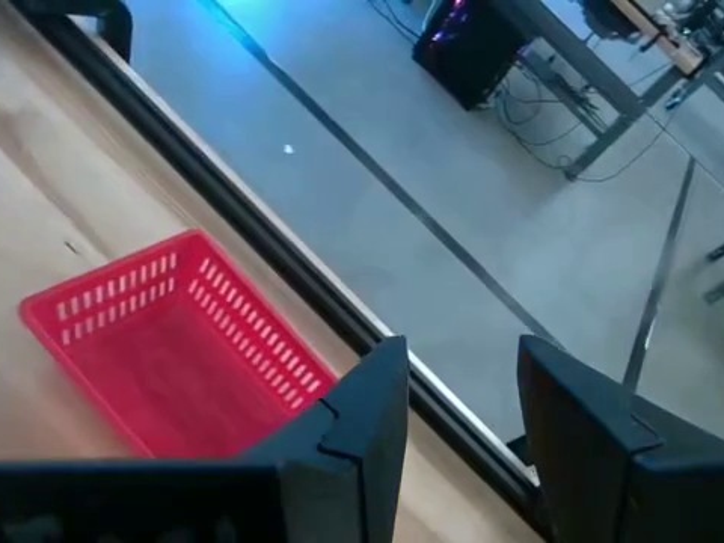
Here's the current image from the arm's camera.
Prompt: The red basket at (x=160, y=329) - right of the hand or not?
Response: no

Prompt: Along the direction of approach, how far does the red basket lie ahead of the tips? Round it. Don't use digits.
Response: twenty-one centimetres

